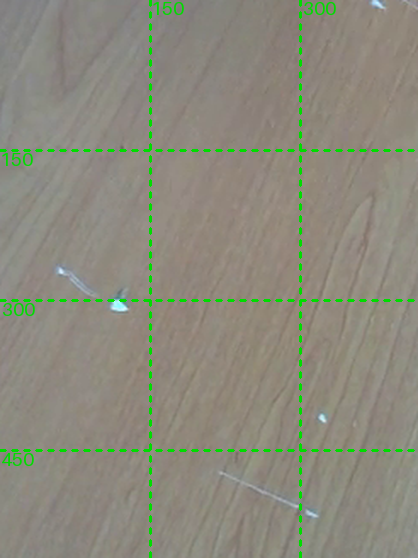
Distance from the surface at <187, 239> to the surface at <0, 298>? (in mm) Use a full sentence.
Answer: The 3D distance between the surface at <0, 298> and the surface at <187, 239> comes to 94 mm.
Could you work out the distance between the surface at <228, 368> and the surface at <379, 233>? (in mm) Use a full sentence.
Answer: Taking depth into account, the surface at <228, 368> and the surface at <379, 233> are 96 mm apart.
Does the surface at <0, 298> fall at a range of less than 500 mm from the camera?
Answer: yes
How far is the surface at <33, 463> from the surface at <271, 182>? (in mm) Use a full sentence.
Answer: Measured in 3D, the distance from the surface at <33, 463> to the surface at <271, 182> is 169 mm.
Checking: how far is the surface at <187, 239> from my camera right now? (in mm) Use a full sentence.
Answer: The estimated depth of the surface at <187, 239> from the camera is 323 mm.
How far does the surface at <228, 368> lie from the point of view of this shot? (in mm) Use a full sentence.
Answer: The estimated depth of the surface at <228, 368> from the camera is 313 mm.
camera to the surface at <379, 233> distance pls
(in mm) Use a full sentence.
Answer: The distance between the lens and the surface at <379, 233> is 317 mm.
